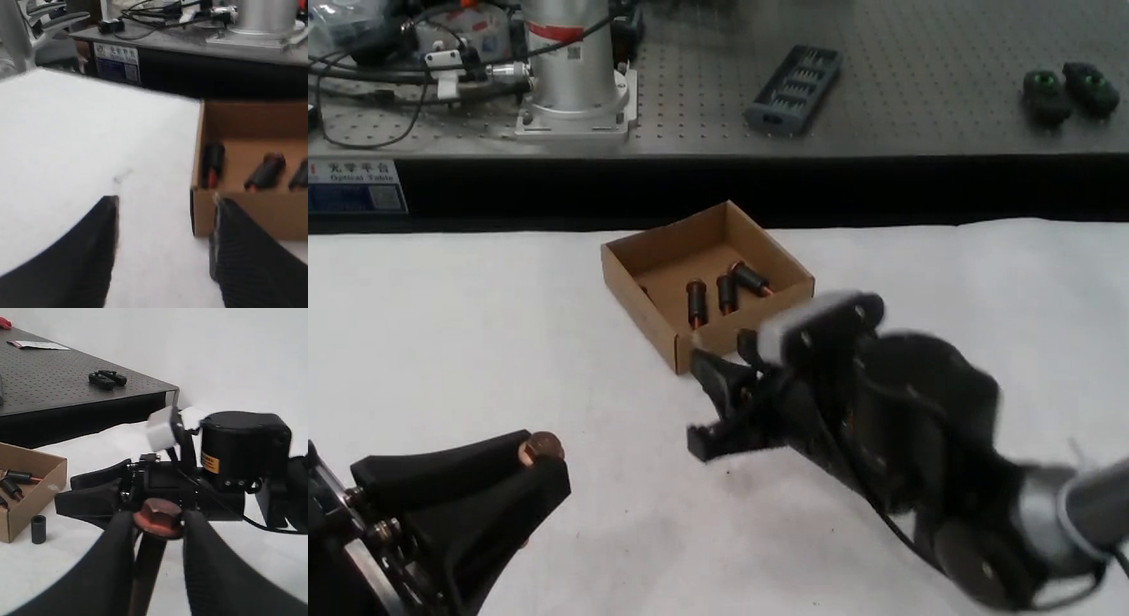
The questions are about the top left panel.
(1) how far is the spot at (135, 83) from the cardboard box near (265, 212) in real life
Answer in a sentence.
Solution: Measured in 3D, the distance from the cardboard box near (265, 212) to the spot at (135, 83) is 43.2cm.
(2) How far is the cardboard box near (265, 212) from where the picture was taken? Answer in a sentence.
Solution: Judging by eye, the cardboard box near (265, 212) is 22.2cm from the camera.
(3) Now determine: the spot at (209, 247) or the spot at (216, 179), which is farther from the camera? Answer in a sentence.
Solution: Of the spot at (209, 247) and the spot at (216, 179), the more remote from the camera is the spot at (216, 179).
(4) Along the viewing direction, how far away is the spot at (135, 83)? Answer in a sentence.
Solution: The camera sees the spot at (135, 83) at a depth of 59.8cm.
